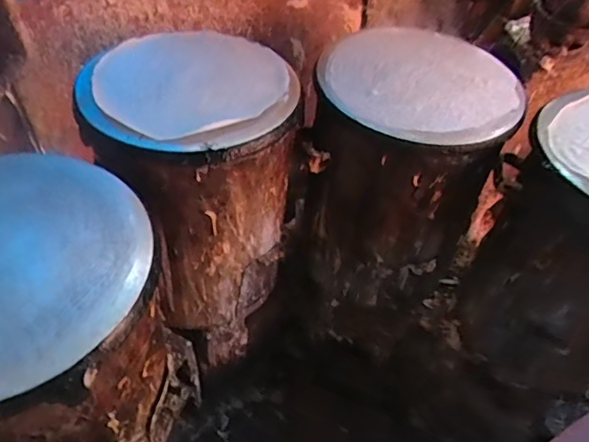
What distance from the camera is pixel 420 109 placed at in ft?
2.920

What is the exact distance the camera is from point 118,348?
0.604 meters

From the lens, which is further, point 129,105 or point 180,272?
point 180,272

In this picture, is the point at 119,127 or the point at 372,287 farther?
the point at 372,287

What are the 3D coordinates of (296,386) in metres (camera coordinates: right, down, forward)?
(0.006, 0.443, 1.422)

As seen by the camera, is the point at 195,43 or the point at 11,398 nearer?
the point at 11,398

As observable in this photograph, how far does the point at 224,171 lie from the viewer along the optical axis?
2.820 ft

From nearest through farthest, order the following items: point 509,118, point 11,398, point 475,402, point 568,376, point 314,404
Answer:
1. point 11,398
2. point 509,118
3. point 568,376
4. point 475,402
5. point 314,404

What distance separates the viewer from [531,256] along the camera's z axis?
970mm

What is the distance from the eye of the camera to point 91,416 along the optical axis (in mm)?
645

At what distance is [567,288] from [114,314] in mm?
797

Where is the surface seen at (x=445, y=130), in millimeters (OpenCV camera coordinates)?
(250, -150, 883)

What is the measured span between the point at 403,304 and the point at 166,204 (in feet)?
2.011

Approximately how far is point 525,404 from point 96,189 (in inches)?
39.63

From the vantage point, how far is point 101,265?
63.0 centimetres

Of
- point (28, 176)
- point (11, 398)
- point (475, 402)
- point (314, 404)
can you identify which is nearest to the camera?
point (11, 398)

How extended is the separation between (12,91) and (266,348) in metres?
0.862

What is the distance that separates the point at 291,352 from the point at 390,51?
792mm

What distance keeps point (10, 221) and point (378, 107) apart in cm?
59.3

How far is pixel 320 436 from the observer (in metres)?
1.440

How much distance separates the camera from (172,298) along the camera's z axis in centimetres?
108.6

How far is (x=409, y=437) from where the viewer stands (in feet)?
4.649

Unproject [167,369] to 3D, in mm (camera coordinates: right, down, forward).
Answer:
(-201, 234, 841)
